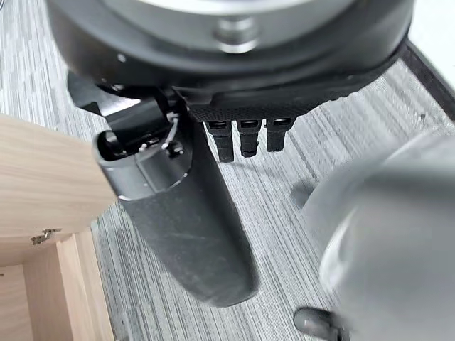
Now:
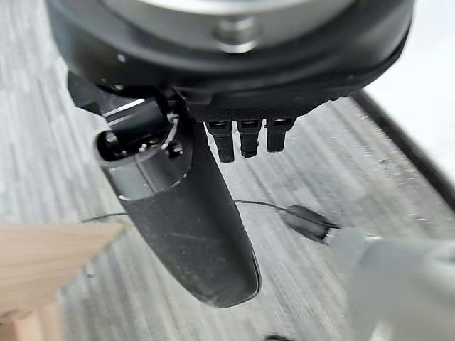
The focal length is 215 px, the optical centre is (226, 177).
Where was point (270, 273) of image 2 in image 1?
[289, 218]
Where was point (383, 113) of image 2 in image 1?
[428, 66]
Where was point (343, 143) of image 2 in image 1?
[381, 96]
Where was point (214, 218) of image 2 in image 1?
on the gripper
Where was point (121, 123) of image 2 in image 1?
on the gripper
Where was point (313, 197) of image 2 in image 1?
[342, 148]
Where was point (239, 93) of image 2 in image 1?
on the gripper
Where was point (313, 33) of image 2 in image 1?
on the gripper
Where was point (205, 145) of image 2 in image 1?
on the gripper
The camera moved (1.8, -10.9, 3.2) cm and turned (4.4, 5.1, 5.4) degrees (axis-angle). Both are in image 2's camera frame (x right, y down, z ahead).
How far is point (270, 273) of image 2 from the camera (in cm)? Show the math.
Match in image 1: (289, 218)
Lens distortion: small
With the camera's turn undone = (289, 218) rotated by (-4.4, -5.1, -5.4) degrees = (274, 229)
Shift in y = 229 - 273 = -44 px
Pixels from centre = 229 - 177 = 52 px
Depth = (focal length * move down - pixels from centre * move ahead) / shift = (215 * (-10.9) - 52 * 3.2) / (-44) = (-2343.5 - 166.4) / (-44) = -2509.9 / (-44) = 57.0 cm
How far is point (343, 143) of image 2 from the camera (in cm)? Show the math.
Match in image 1: (381, 96)
Lens distortion: small
With the camera's turn undone = (381, 96) rotated by (-4.4, -5.1, -5.4) degrees = (343, 106)
Shift in y = 106 - 143 = -37 px
Pixels from centre = 106 - 177 = -71 px
Depth = (focal length * move down - pixels from centre * move ahead) / shift = (215 * (-10.9) - (-71) * 3.2) / (-37) = (-2343.5 - (-227.2)) / (-37) = -2116.3 / (-37) = 57.2 cm
